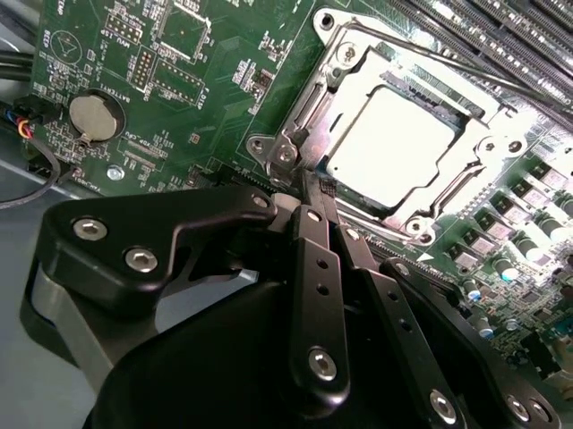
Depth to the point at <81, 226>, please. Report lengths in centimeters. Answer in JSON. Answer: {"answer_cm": 7.1}
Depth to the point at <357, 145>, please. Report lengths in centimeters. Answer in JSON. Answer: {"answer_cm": 14.5}
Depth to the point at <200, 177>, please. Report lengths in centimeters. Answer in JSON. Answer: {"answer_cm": 16.3}
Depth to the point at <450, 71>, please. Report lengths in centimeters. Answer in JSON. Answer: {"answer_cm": 13.4}
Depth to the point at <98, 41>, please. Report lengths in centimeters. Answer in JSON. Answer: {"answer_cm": 13.8}
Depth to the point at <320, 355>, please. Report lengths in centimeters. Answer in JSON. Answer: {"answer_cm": 6.5}
